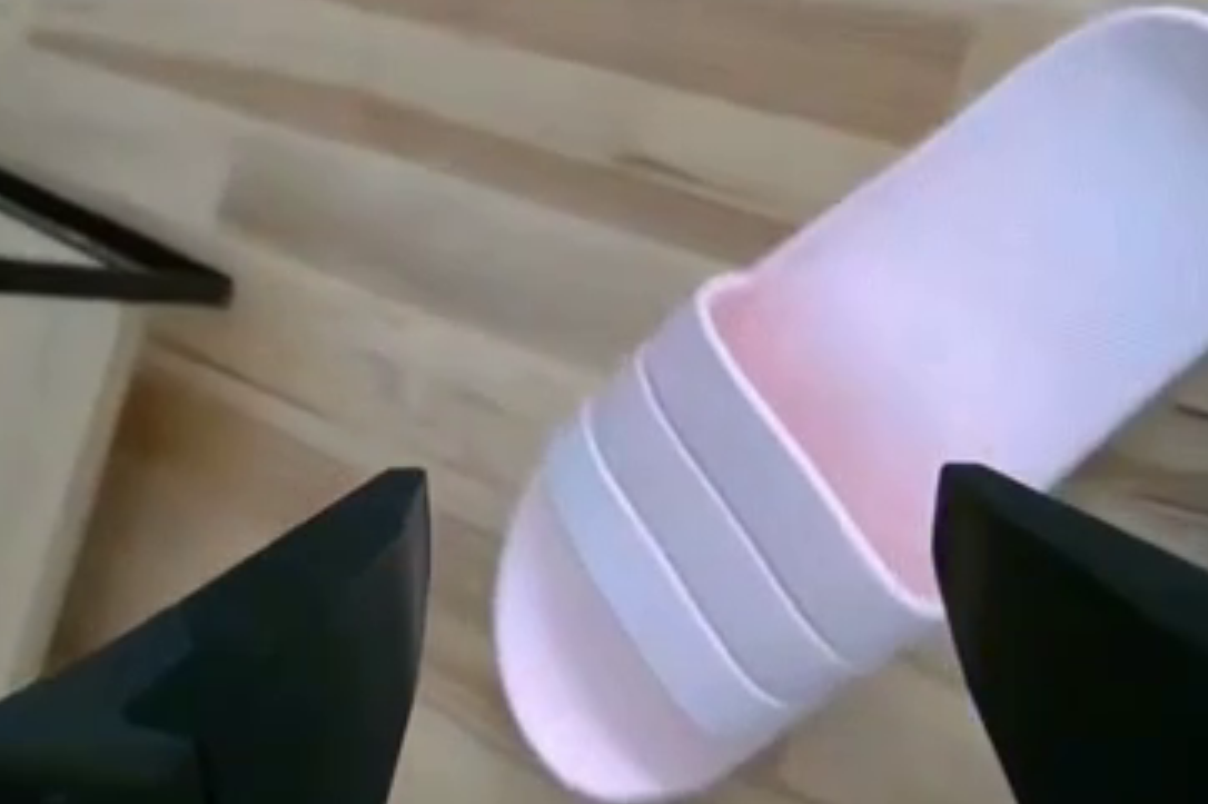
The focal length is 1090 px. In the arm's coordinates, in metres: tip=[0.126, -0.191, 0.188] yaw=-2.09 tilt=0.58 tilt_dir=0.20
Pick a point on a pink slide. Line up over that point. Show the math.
Pink slide: pixel (906, 408)
Where the gripper would land: (920, 445)
Error right in the image ~ -0.003 m
Error up in the image ~ 0.010 m
Image right, in the arm's axes = (cos(yaw), sin(yaw)) = (cos(-2.09), sin(-2.09)) = (-0.496, -0.868)
Image up, in the arm's axes = (-sin(yaw), cos(yaw)) = (0.868, -0.496)
Move = error right * image right + error up * image up = -0.003 * (-0.496, -0.868) + 0.010 * (0.868, -0.496) = (0.010, -0.002) m
Goal = tip + move = (0.126, -0.191) + (0.010, -0.002) = (0.136, -0.193) m
Distance to move = sqrt(0.010**2 + (-0.002)**2) = 0.010 m
Already lined up (within 0.02 m)? 0.010 < 0.02, so yes
